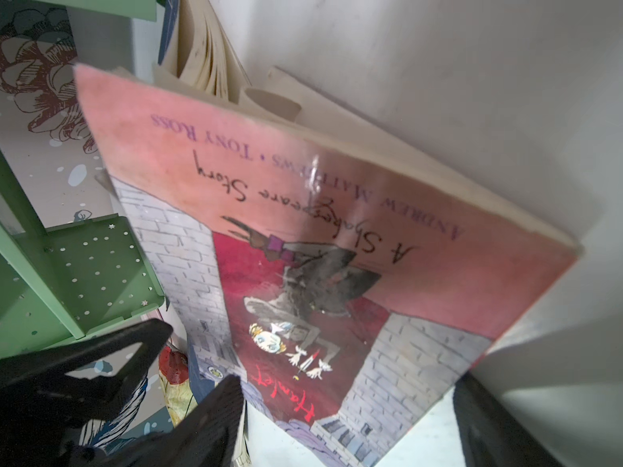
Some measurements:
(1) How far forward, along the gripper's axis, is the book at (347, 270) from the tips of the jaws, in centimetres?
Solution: Roughly 0.9 cm ahead of the tips.
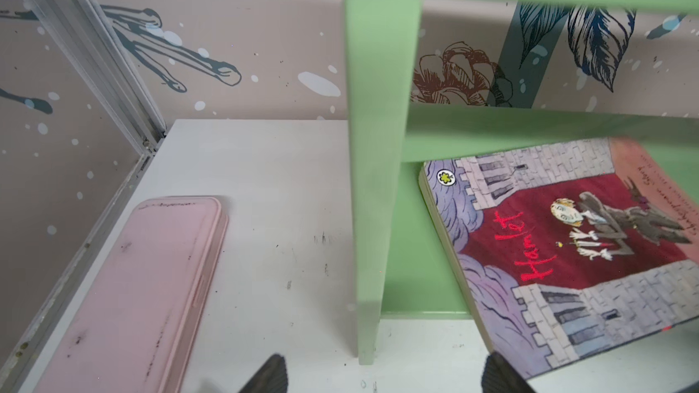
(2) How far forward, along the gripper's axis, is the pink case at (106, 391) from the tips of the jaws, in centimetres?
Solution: Roughly 6.2 cm ahead of the tips.
